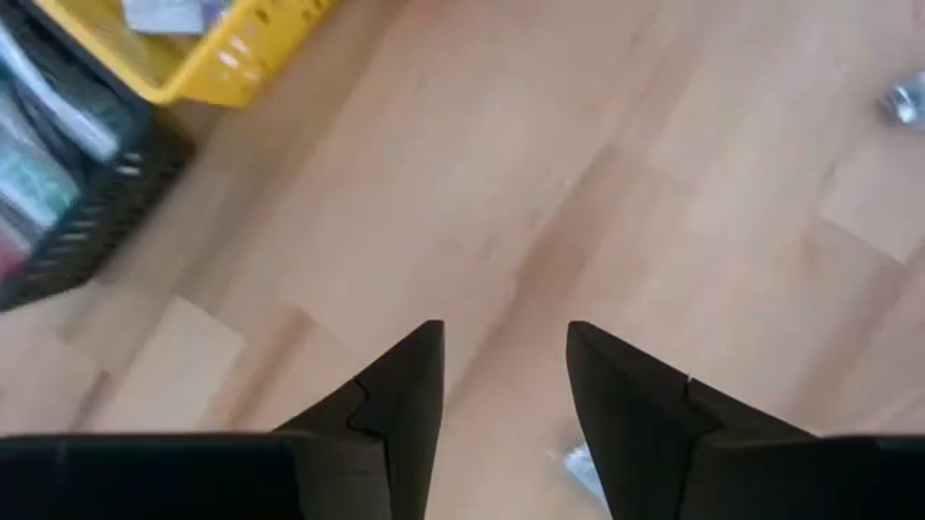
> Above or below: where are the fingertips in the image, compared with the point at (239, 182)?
below
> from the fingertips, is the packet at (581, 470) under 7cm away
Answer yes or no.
no
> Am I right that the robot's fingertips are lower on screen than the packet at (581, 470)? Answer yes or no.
no
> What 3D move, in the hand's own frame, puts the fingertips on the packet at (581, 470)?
right: 4.1cm, down: 10.1cm and forward: 6.7cm
